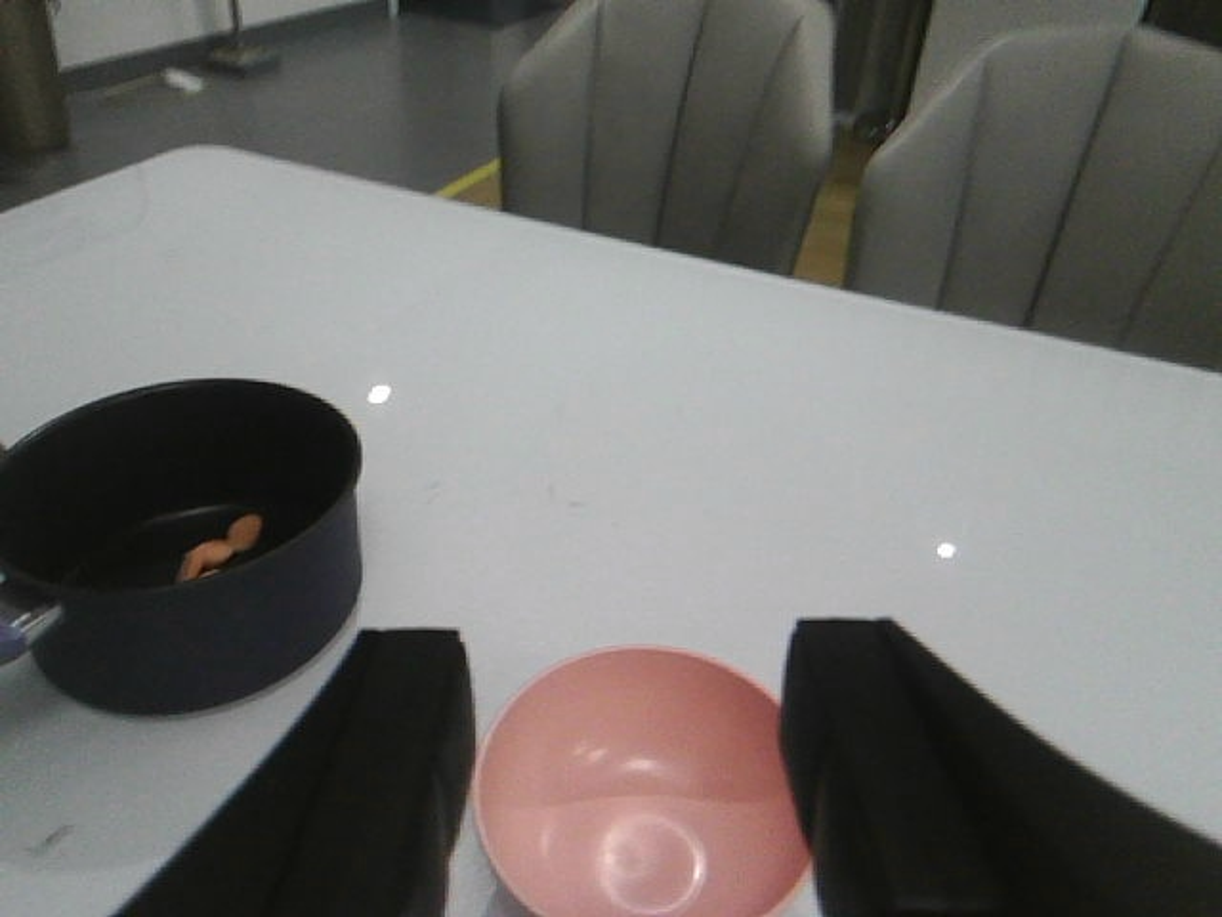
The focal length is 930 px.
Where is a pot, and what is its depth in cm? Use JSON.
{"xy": [142, 476], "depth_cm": 51.7}
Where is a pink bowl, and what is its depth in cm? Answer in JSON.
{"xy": [631, 791], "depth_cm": 40.1}
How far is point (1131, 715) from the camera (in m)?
0.465
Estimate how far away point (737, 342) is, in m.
0.763
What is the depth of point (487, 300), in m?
0.809
